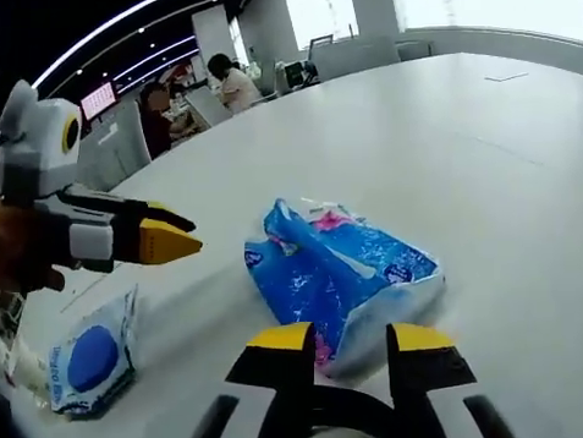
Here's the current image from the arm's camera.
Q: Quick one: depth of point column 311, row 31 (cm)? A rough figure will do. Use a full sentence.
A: Seen from the camera, point column 311, row 31 lies at a depth of 301 centimeters.
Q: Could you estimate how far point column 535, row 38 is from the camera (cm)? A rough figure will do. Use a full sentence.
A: Looking through the camera, point column 535, row 38 is about 76 centimeters away.
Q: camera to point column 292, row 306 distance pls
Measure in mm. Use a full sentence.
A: Along the camera's viewing axis, point column 292, row 306 is 164 millimeters out.
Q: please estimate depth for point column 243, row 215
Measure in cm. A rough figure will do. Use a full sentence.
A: The distance between the lens and point column 243, row 215 is 32 centimeters.
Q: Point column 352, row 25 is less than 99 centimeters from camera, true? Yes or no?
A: no
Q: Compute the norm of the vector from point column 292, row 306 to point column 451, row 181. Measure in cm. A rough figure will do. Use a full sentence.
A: The distance of point column 292, row 306 from point column 451, row 181 is about 21 centimeters.
